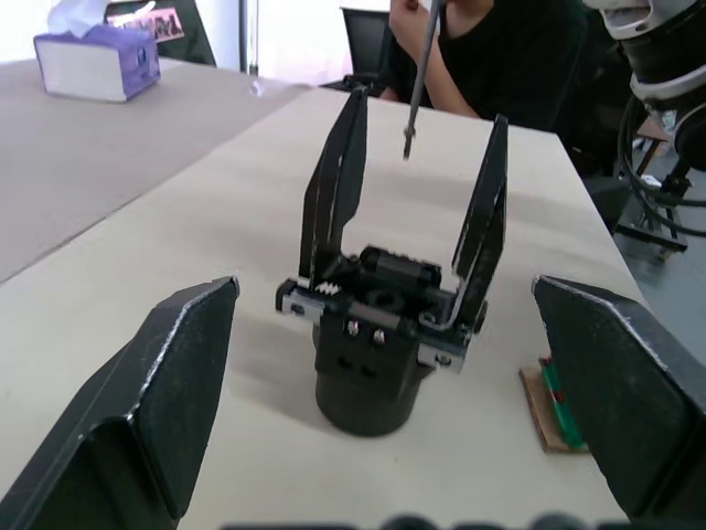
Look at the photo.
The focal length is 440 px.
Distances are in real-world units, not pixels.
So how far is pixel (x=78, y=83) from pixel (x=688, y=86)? approximately 57.5 cm
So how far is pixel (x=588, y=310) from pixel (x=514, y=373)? approximately 17.1 cm
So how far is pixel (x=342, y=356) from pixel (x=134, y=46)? approximately 52.0 cm
